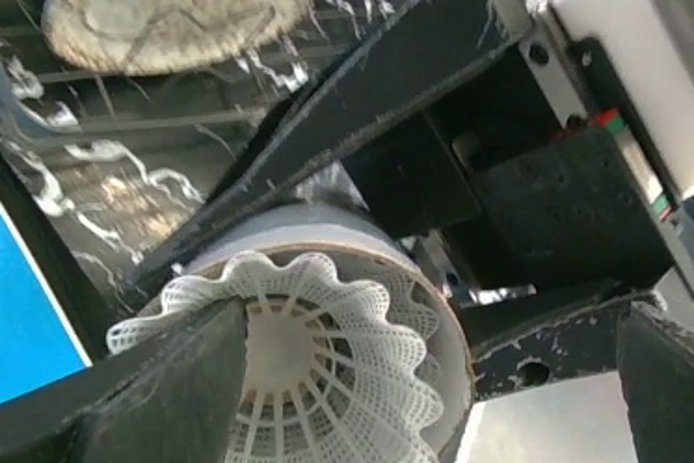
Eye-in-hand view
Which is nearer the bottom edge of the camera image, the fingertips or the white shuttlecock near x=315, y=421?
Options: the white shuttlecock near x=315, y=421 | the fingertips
the white shuttlecock near x=315, y=421
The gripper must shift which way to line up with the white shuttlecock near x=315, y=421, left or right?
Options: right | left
left
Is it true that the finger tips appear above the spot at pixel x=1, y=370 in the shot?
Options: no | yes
yes
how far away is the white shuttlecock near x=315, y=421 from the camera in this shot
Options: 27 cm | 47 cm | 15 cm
15 cm
